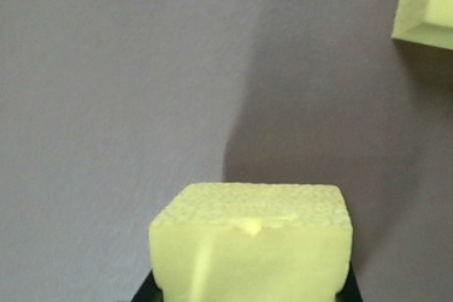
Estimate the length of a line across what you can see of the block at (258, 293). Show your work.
True size ≈ 4.9 cm
Edge pixels: (163, 293), (335, 293)
Apparent size = 335 − 163 = 172 px
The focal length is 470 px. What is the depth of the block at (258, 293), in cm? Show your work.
Distance from the camera = focal length × true size / apparent size = 470 × 4.9 / 172 = 13.4 cm
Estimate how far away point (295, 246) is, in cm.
13.0
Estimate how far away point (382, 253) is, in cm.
20.4
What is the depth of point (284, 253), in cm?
13.0
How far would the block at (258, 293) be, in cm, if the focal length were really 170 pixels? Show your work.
Distance from the camera = focal length × true size / apparent size = 170 × 4.9 / 172 = 4.8 cm
